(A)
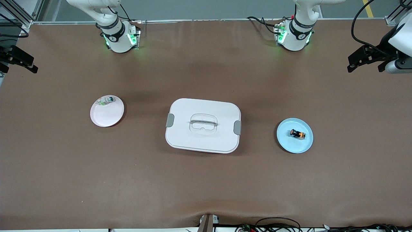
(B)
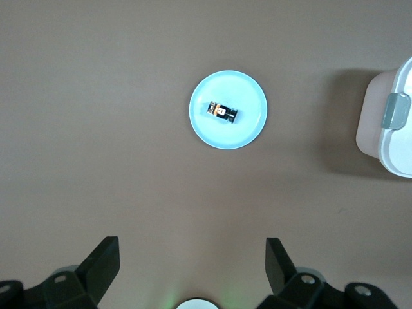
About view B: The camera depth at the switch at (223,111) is 22 inches.
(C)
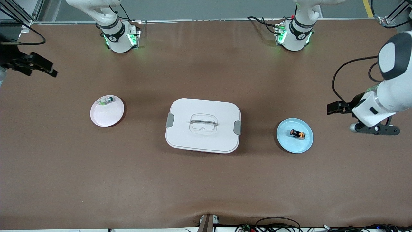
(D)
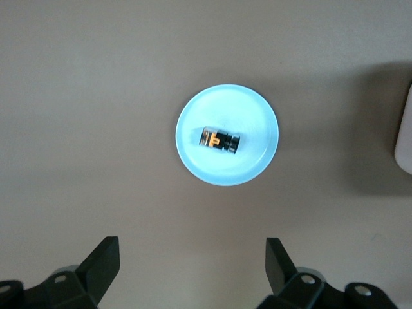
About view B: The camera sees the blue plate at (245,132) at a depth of 24 inches.
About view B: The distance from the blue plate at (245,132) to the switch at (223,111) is 3 inches.
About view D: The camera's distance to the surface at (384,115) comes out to 18 inches.
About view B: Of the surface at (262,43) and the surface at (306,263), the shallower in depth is the surface at (262,43).
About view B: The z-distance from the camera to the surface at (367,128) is 22 inches.
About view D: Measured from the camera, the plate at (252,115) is 18 inches away.
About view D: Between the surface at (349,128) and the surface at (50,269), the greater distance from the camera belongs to the surface at (50,269).
